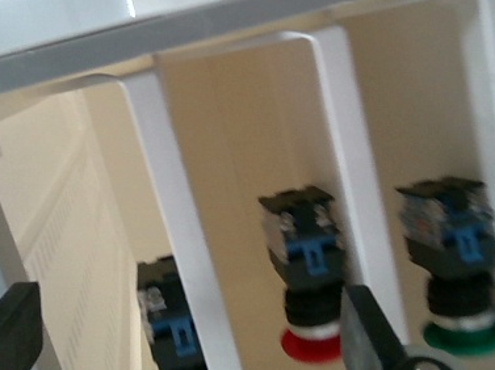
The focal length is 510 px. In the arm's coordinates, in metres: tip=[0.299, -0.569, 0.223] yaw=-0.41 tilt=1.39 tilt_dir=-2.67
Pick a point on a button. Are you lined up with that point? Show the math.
Button: at (173, 326)
Where the gripper would land if it went straight down: right of the image
Gap right in the image ~ -0.012 m
Gap up in the image ~ -0.053 m
Image right, in the arm's axes = (cos(yaw), sin(yaw)) = (cos(-0.41), sin(-0.41)) = (0.917, -0.399)
Image up, in the arm's axes = (-sin(yaw), cos(yaw)) = (0.399, 0.917)
Move = gap right * image right + gap up * image up = -0.012 * (0.917, -0.399) + (-0.053) * (0.399, 0.917) = (-0.032, -0.044) m
Target = tip + move = (0.299, -0.569) + (-0.032, -0.044) = (0.267, -0.613) m
Length of the move = sqrt((-0.032)**2 + (-0.044)**2) = 0.054 m
Lined up (within 0.02 m)? 0.054 >= 0.02, so no
